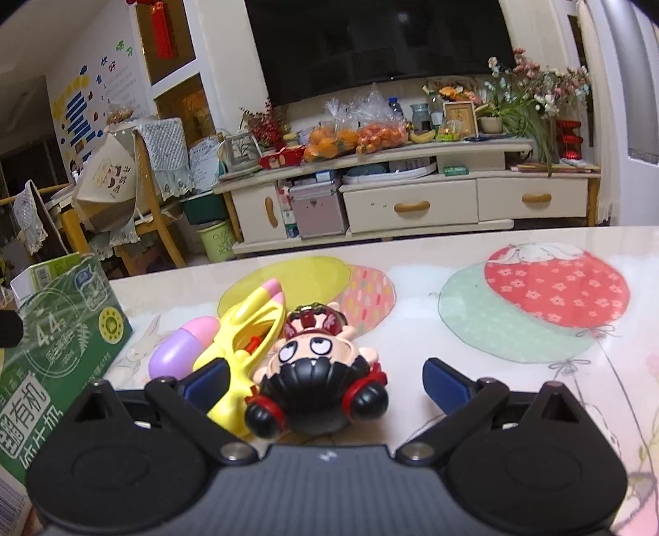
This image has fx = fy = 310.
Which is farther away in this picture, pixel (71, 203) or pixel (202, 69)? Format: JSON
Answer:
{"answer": "pixel (202, 69)"}
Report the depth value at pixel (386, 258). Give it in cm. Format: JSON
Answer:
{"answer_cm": 30}
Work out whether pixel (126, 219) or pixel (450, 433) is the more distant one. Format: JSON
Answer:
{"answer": "pixel (126, 219)"}
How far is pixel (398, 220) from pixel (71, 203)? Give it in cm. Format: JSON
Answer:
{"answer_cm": 148}
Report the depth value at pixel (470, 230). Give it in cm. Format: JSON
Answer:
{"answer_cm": 109}
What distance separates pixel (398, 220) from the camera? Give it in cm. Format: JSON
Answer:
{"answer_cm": 115}
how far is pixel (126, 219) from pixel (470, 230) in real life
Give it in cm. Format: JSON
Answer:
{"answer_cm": 161}
